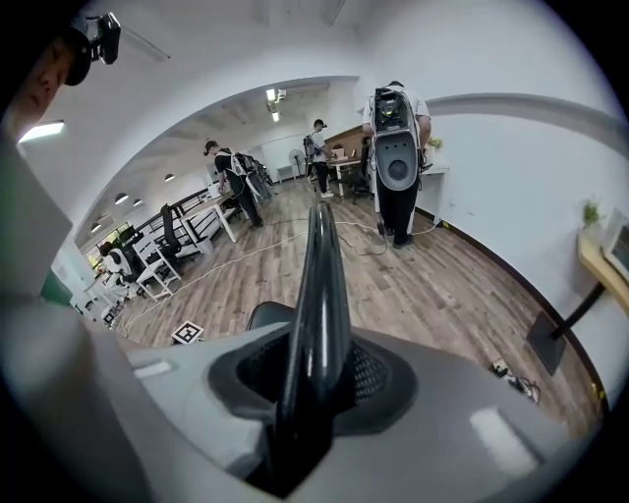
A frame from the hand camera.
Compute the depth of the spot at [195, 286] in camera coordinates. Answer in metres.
The spot at [195, 286] sits about 1.669 metres away.

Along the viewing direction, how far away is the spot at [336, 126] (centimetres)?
The camera is 343.7 centimetres from the spot at [336, 126].

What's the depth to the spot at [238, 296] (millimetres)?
Depth: 1391 millimetres.

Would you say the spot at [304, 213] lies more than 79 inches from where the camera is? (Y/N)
Y

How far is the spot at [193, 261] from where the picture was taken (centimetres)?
It's 225.8 centimetres away.

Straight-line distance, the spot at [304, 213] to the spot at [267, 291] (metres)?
roughly 1.894 metres

